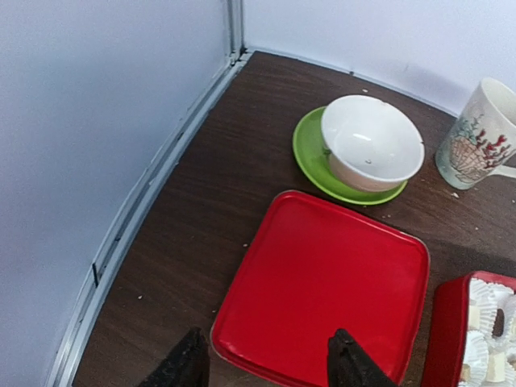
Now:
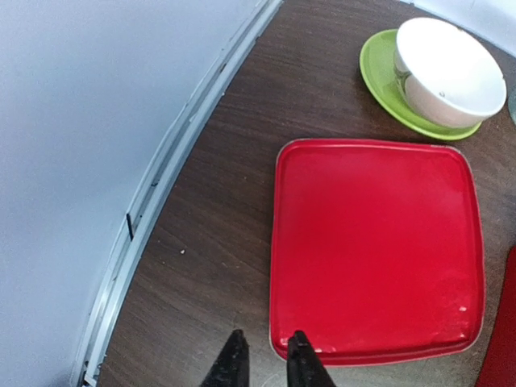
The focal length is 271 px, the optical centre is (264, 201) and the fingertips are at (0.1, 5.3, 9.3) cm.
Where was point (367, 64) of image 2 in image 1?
[299, 139]
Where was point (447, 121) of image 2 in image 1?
[371, 187]
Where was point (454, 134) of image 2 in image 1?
[379, 198]
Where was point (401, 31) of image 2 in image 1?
[327, 112]
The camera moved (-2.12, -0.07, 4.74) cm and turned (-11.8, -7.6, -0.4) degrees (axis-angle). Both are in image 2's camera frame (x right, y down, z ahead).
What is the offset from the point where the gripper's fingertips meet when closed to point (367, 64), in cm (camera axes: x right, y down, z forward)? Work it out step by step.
Match in image 1: (299, 139)
Lens distortion: too large to triangulate
Estimated depth ≈ 23.9 cm
Right of the camera ≈ 10.5 cm
Down from the camera ≈ -14.0 cm
From the fingertips = (right, down, depth) - fingertips = (10.5, -14.0, 23.9) - (0.1, 5.3, 9.3) = (10.4, -19.3, 14.6) cm
Between the fingers? no
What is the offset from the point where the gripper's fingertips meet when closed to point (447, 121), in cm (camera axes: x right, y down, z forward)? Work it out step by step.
Match in image 1: (371, 187)
Lens distortion: too large to triangulate
Estimated depth ≈ 18.5 cm
Right of the camera ≈ 15.2 cm
Down from the camera ≈ -6.7 cm
From the fingertips = (right, down, depth) - fingertips = (15.2, -6.7, 18.5) - (0.1, 5.3, 9.3) = (15.1, -12.0, 9.2) cm
Between the fingers? no
